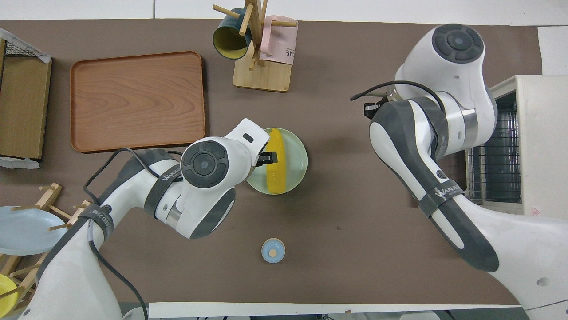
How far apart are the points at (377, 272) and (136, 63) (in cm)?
89.3
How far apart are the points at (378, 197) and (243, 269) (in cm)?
41.9
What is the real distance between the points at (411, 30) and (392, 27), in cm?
5.4
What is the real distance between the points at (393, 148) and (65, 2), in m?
1.025
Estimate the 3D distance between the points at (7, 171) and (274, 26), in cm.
83.6
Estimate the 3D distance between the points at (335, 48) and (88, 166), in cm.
77.4
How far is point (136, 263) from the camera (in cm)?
81.6
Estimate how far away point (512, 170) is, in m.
0.811
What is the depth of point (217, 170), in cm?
44.0
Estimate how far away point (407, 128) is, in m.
0.429
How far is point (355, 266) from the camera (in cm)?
82.7
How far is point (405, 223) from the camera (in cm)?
84.2
